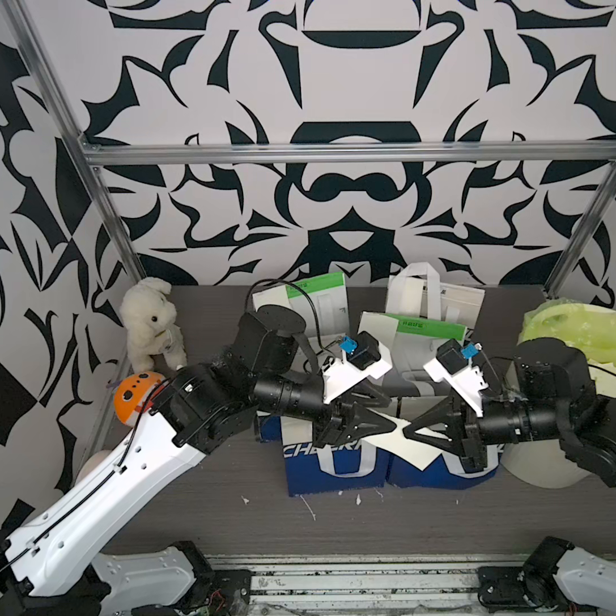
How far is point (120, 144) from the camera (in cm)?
95.9
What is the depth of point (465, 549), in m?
0.806
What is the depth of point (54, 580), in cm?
38.0
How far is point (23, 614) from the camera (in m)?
0.355
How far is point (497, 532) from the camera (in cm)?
82.4
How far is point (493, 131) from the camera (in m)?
0.947
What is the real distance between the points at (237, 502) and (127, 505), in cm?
48.6
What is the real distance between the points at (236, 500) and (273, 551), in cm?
12.7
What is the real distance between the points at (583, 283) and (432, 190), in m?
0.488
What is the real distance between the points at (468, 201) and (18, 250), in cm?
98.0
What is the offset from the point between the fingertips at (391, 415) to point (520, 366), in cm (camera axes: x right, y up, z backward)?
13.0, 7.1, 9.0
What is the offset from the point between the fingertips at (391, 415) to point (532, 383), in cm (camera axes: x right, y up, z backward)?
14.1, 5.4, 9.4
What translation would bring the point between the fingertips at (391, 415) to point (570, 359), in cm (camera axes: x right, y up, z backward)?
16.8, 8.2, 12.0
